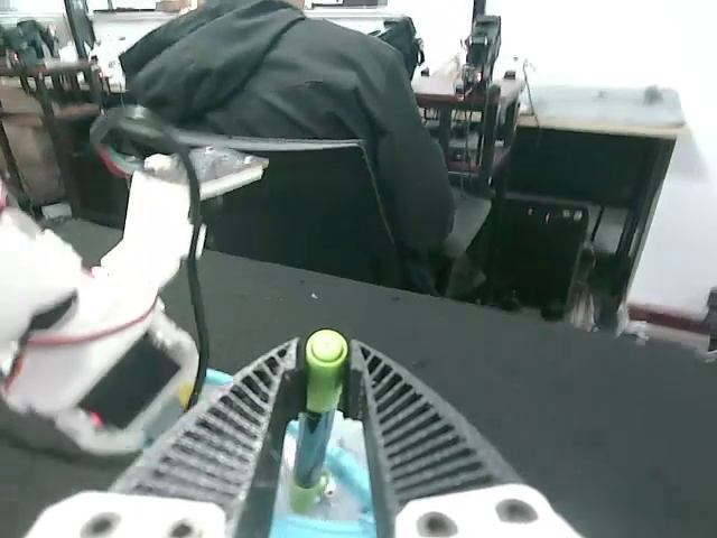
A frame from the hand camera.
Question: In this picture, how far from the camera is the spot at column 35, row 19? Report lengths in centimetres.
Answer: 207.3 centimetres.

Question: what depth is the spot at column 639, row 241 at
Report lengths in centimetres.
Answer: 169.1 centimetres.

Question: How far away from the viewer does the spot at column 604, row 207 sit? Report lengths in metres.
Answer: 1.663 metres.

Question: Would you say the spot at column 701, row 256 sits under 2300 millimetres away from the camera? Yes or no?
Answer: Yes.

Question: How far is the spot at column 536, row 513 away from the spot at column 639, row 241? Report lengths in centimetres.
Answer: 186.4 centimetres.

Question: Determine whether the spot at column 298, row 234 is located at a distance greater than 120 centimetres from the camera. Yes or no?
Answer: No.

